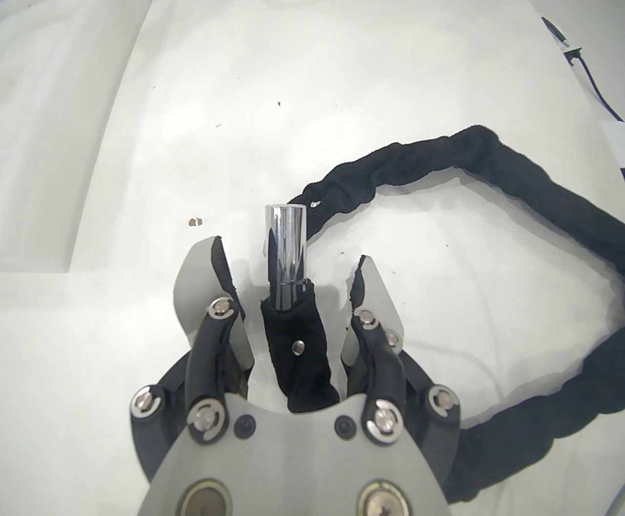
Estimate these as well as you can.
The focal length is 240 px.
- How far is the spot at x=154, y=389 from where the picture was taken (inches)? Number only.
= 2.7
- What's the camera's distance to the spot at x=389, y=352 (inches)? Number only.
= 3.1
- Quick one: the spot at x=526, y=164 or the spot at x=148, y=215, which is farther out from the camera?
= spot at x=148, y=215
- depth from camera for the spot at x=369, y=118
Answer in inches. Number only.
= 6.1
- How far away from the viewer does the spot at x=232, y=113 sit (inches)? Number only.
= 6.6
- Tell me if the spot at x=70, y=321 is beyond 11 inches from the camera.
= no
